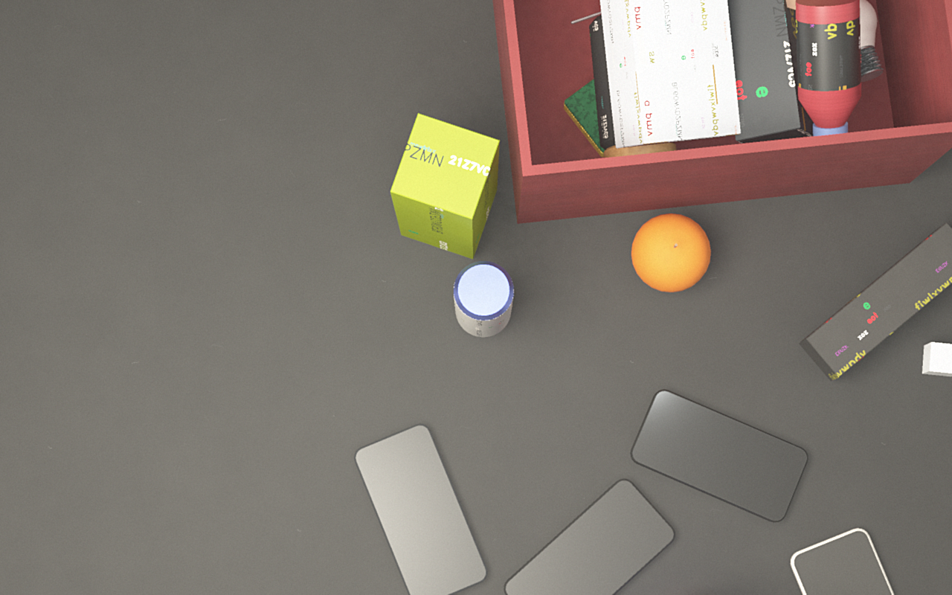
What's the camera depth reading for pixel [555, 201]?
approximately 159 cm

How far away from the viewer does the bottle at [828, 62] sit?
approximately 149 cm

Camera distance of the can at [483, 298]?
approximately 154 cm

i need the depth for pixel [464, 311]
approximately 154 cm

